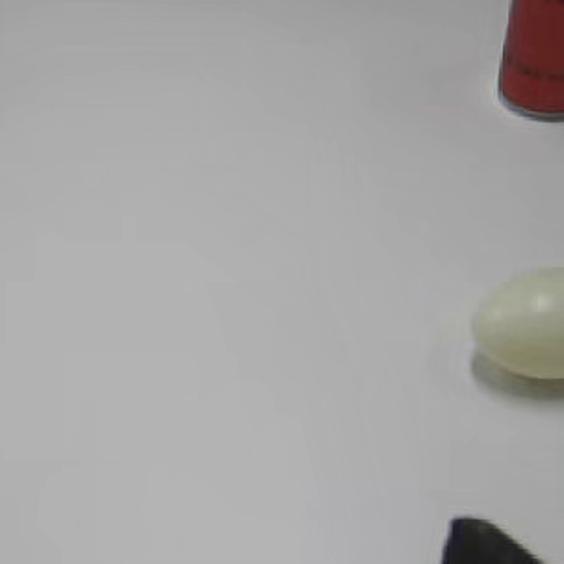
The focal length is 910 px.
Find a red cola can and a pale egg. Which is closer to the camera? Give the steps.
Red cola can: pixel (563, 17), depth ≈ 44.3 cm
Pale egg: pixel (546, 321), depth ≈ 35.1 cm
Depths: 35.1 < 44.3
Closer: pale egg
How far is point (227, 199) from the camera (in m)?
0.471
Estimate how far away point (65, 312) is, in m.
0.432
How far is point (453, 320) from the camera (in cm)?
40.7
